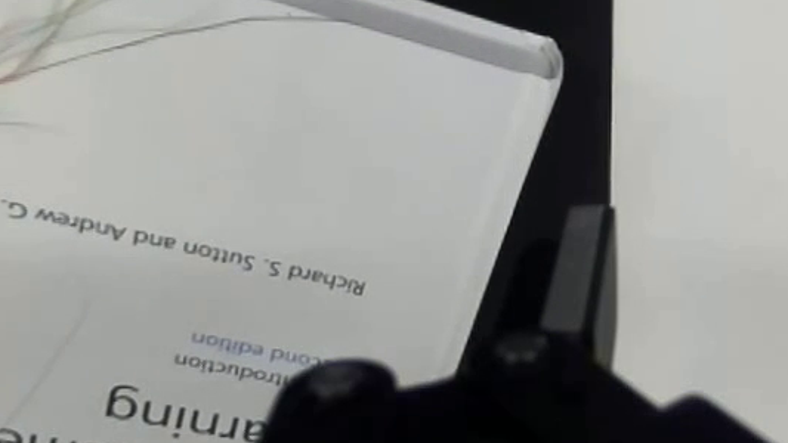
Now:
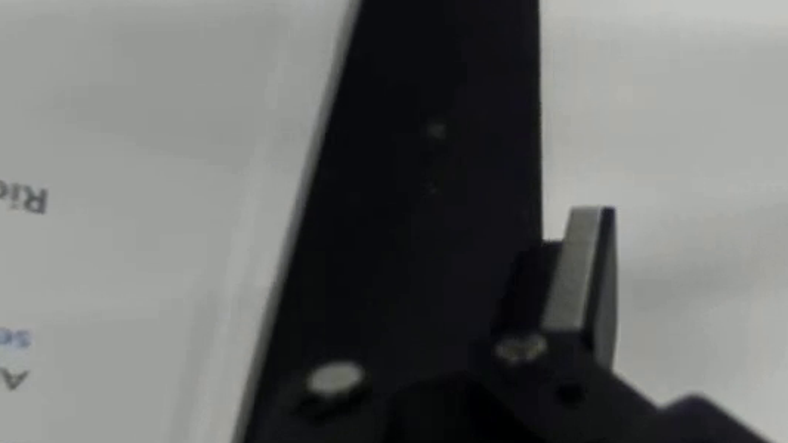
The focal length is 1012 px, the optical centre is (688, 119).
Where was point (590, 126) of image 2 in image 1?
[638, 253]
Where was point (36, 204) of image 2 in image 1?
[358, 290]
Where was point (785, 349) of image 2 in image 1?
[766, 404]
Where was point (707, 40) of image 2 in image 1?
[707, 202]
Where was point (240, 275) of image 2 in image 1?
[452, 332]
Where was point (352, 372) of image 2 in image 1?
on the gripper
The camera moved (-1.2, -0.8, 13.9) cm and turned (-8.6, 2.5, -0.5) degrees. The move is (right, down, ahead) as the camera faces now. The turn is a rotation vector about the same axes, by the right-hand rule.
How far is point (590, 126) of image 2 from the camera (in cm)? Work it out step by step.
Match in image 1: (638, 253)
Lens distortion: small
Corrected for the turn = (638, 253) rotated by (8.6, -2.5, 0.5) degrees = (594, 100)
Parallax in y = 100 - 126 = -26 px
Pixels from centre = 100 - 119 = -19 px
Depth = (focal length * move down - pixels from centre * move ahead) / parallax = (1012 * (-0.8) - (-19) * 13.9) / (-26) = (-809.6 - (-264.1)) / (-26) = -545.5 / (-26) = 21.0 cm
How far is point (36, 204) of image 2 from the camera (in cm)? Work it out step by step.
Match in image 1: (358, 290)
Lens distortion: small
Corrected for the turn = (358, 290) rotated by (8.6, -2.5, 0.5) degrees = (312, 135)
Parallax in x = 312 - 36 = 276 px
Pixels from centre = 312 - 688 = -376 px
Depth = (focal length * move right - pixels from centre * move ahead) / parallax = (1012 * (-1.2) - (-376) * 13.9) / 276 = (-1214.4 - (-5226.4)) / 276 = 4012 / 276 = 14.5 cm
